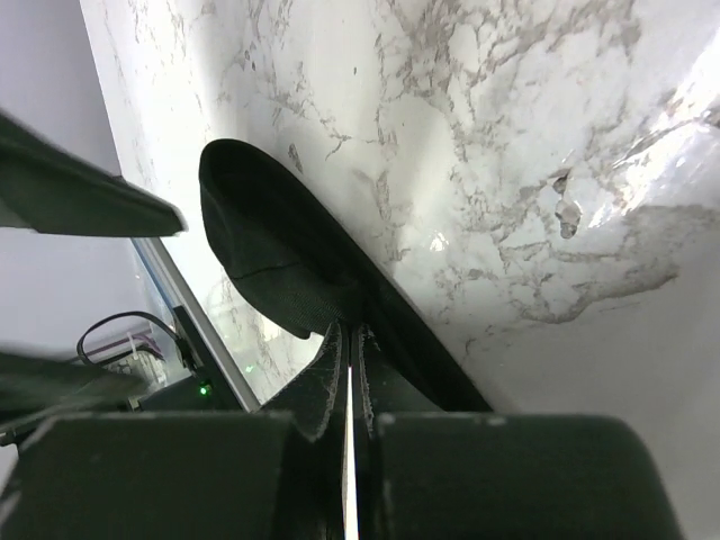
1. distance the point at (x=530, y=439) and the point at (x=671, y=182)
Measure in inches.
2.2 in
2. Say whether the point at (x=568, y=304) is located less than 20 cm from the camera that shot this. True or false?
true
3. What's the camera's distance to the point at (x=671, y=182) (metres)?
0.067 m
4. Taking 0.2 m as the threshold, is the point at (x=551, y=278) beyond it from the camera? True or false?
false
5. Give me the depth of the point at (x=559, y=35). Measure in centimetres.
7.3 cm
